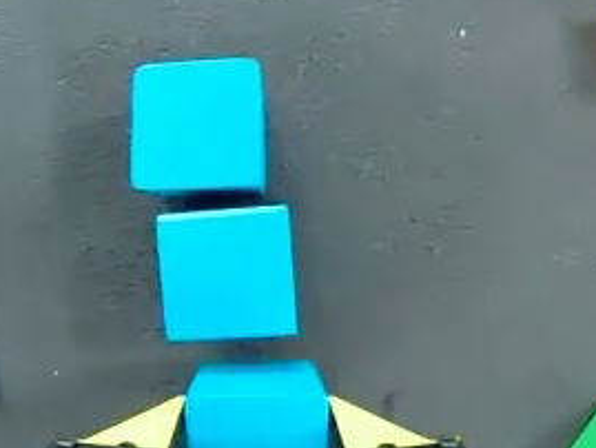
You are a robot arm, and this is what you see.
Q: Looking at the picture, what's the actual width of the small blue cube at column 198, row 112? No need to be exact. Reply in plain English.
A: A gripper closing on the small blue cube at column 198, row 112 needs an opening of about 3 cm.
